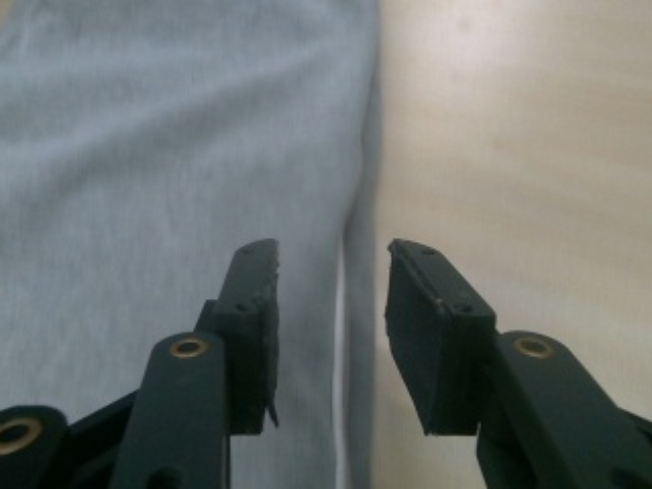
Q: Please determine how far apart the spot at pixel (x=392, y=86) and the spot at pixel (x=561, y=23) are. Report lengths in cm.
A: 8.1
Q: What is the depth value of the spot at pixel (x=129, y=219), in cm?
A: 17.2
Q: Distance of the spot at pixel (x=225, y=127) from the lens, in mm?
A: 189
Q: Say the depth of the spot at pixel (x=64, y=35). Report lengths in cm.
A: 23.4
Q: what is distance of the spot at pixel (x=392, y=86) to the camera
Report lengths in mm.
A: 193
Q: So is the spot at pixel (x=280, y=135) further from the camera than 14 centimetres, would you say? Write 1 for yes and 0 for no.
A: 1
